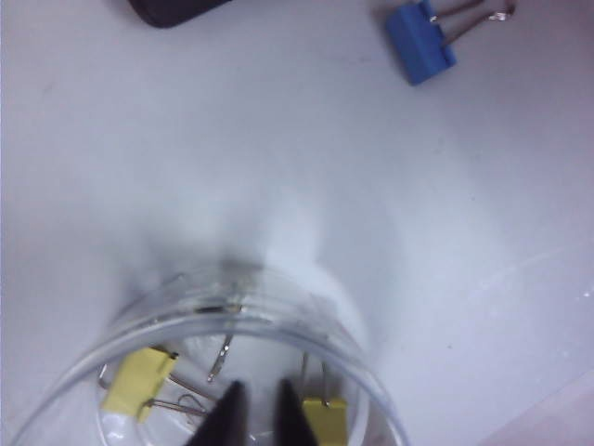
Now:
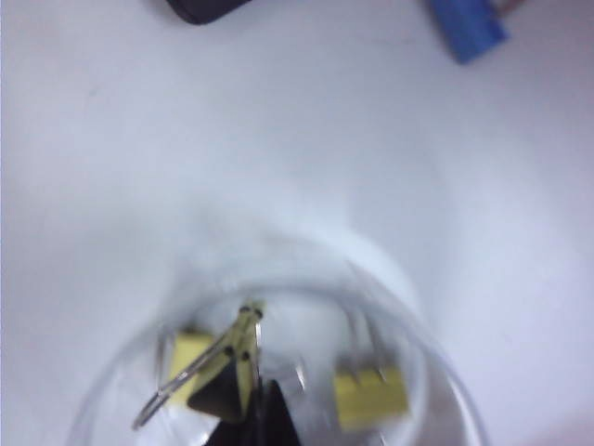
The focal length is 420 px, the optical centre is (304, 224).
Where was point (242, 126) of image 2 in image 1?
[200, 134]
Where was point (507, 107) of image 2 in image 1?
[454, 128]
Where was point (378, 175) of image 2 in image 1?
[334, 187]
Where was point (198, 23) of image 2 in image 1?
[160, 27]
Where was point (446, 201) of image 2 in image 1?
[398, 215]
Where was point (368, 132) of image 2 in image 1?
[325, 146]
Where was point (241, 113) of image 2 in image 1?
[199, 121]
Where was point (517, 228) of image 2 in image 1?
[462, 242]
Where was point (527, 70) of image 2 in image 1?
[473, 94]
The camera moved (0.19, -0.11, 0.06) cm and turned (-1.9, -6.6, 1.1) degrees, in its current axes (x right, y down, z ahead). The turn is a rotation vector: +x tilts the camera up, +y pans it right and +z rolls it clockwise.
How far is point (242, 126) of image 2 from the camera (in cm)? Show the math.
Match in image 1: (200, 134)
Lens distortion: small
Corrected for the turn = (200, 134) rotated by (1.9, 6.6, -1.1) degrees = (248, 123)
Parallax in x = 248 - 242 = 6 px, too small to triangulate
Depth by eye ≈ 14.9 cm
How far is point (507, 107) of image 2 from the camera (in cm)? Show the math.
Match in image 1: (454, 128)
Lens distortion: small
Corrected for the turn = (454, 128) rotated by (1.9, 6.6, -1.1) degrees = (511, 104)
Parallax in x = 511 - 507 = 4 px, too small to triangulate
Depth by eye ≈ 15.0 cm
